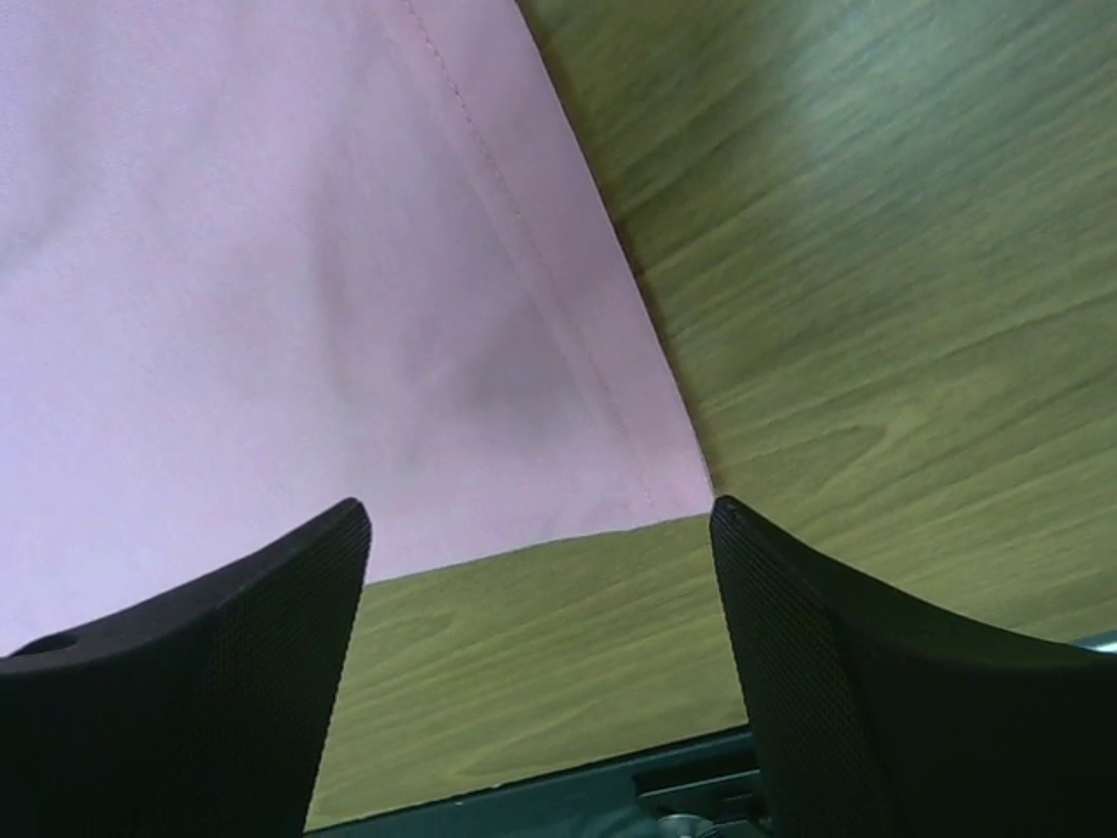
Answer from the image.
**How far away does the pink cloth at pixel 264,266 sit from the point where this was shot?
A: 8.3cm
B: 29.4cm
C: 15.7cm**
C

